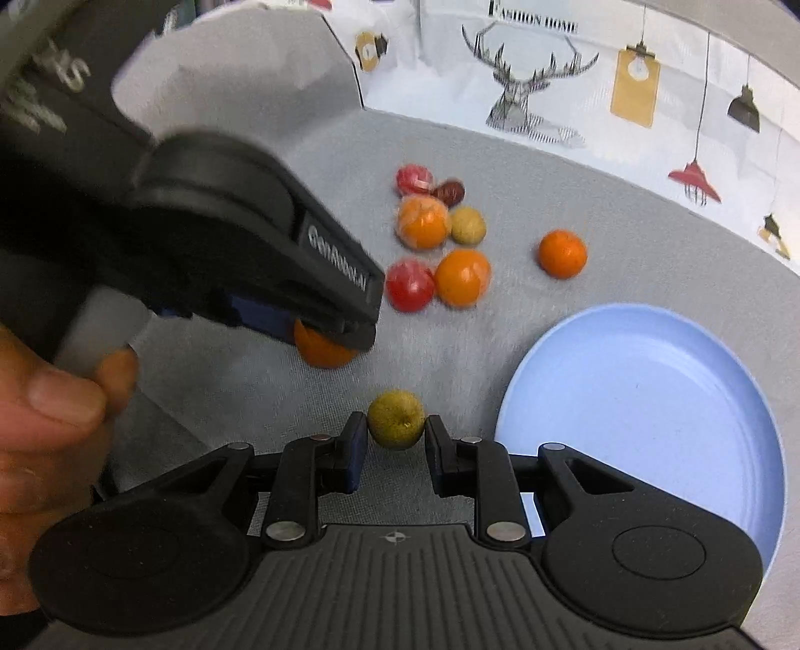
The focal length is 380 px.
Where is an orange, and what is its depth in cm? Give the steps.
Position in the image: (462, 276)
Edge pixels: (463, 249), (463, 307)
Size in the image = 307 − 249 = 58 px
True size ≈ 3.6 cm
Depth = focal length × true size / size in the image = 380 × 3.6 / 58 = 23.6 cm
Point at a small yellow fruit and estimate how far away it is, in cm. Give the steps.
Position in the image: (395, 416)
Edge pixels: (396, 390), (396, 449)
Size in the image = 449 − 390 = 59 px
True size ≈ 2.3 cm
Depth = focal length × true size / size in the image = 380 × 2.3 / 59 = 14.8 cm
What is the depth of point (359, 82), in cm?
38.2
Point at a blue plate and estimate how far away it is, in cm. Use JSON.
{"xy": [634, 387], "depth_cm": 19.0}
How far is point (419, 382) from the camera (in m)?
0.203
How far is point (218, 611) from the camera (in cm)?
3.6
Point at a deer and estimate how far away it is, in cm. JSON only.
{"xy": [509, 116], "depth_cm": 39.4}
